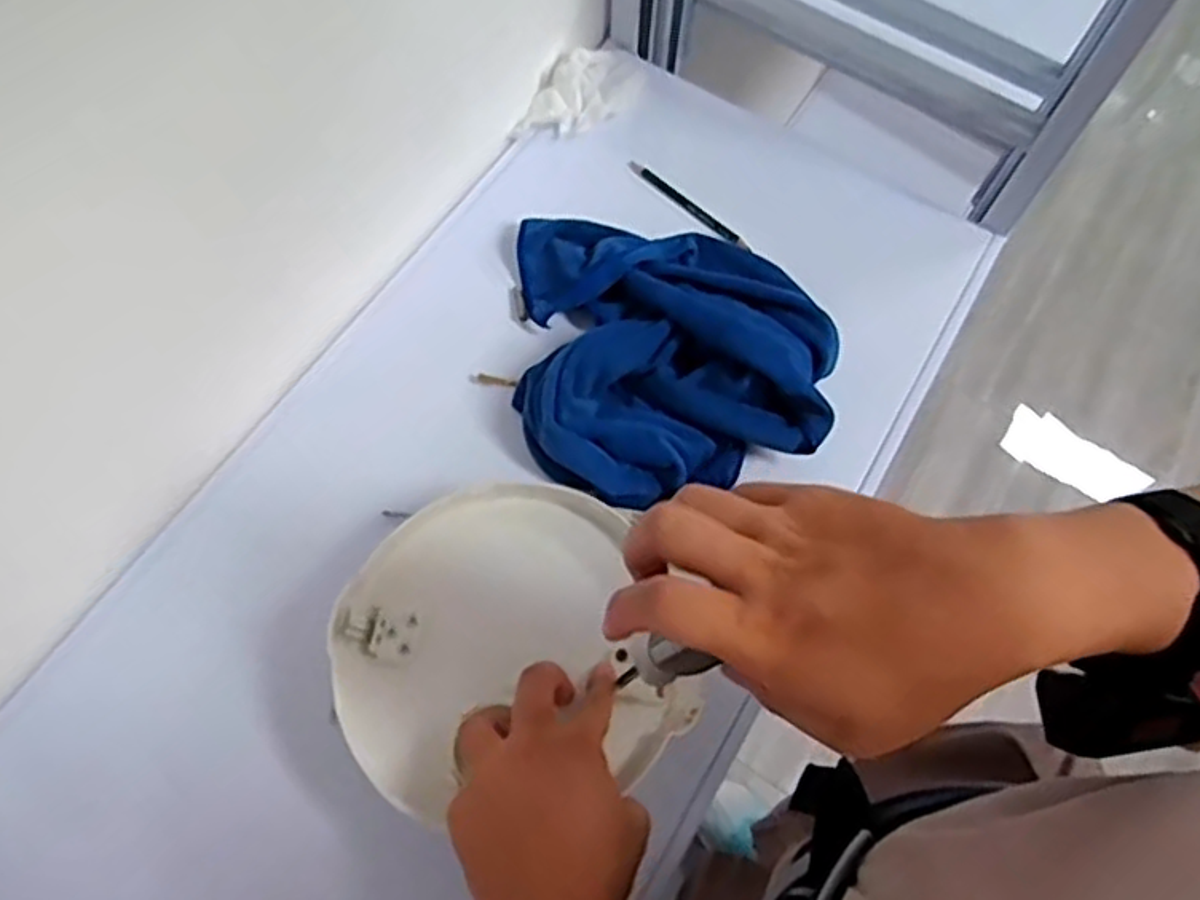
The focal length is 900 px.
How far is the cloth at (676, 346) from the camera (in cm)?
66.6
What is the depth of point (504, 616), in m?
0.530
